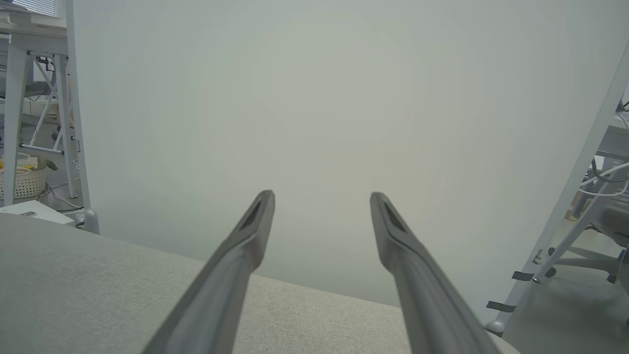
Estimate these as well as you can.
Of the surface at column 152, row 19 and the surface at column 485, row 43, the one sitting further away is the surface at column 152, row 19.
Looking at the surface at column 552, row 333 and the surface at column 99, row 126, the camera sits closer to the surface at column 99, row 126.
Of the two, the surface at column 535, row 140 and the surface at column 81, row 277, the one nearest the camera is the surface at column 81, row 277.
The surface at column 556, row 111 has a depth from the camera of 444 millimeters.
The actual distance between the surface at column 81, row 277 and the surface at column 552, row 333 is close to 1718 millimeters.
